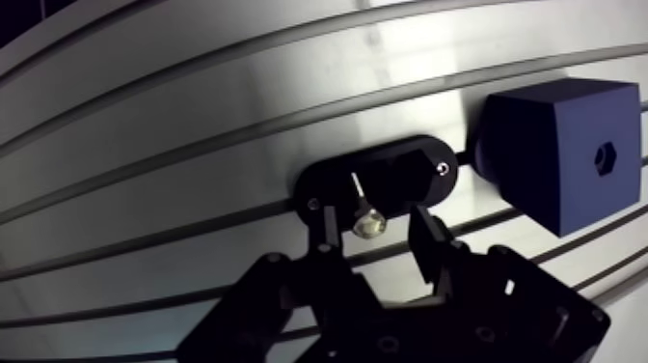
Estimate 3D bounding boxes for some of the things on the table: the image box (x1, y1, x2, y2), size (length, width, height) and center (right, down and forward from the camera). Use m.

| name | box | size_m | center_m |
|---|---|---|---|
| blue plastic block | [478, 78, 641, 236] | [0.089, 0.075, 0.072] | [0.144, -0.022, 0.194] |

